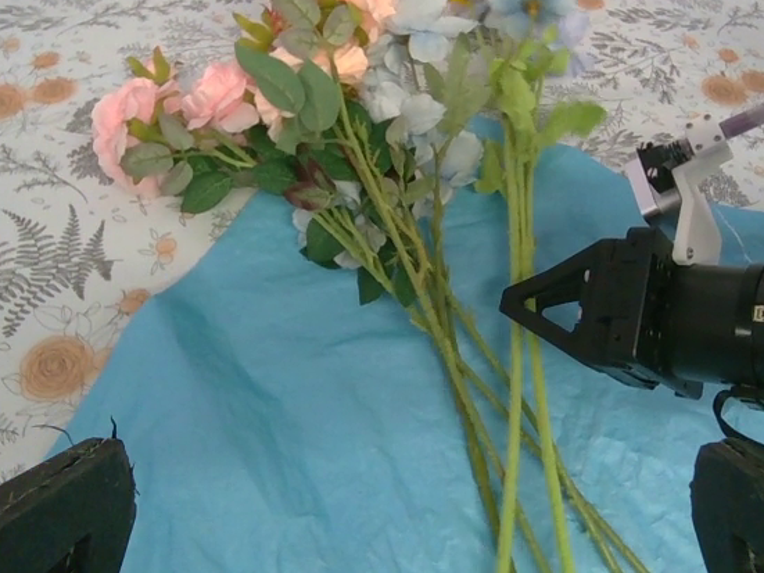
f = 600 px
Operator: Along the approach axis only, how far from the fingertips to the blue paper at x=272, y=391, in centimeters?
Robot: ~21.0 cm
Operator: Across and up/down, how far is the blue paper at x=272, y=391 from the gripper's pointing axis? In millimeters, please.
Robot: 81 mm to the left; 148 mm down
